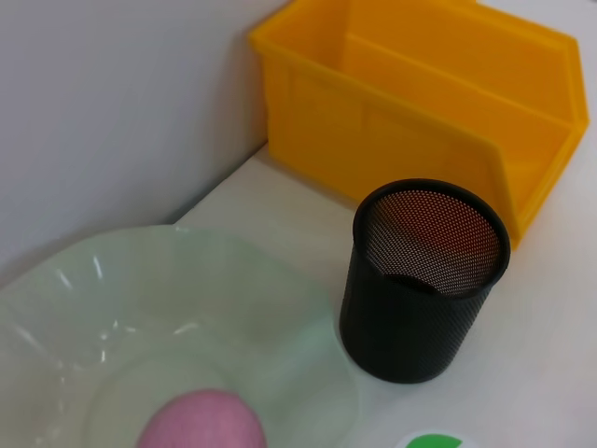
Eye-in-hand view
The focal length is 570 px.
greater camera distance (the plate at (281, 309), the point at (317, 21)): point at (317, 21)
dist the plate at (281, 309) to the point at (456, 358) (m): 0.12
distance from camera to the point at (442, 212) (m): 0.34
camera-to-point at (67, 379) distance (m): 0.35
lens-to-point at (118, 189) distance (m): 0.38
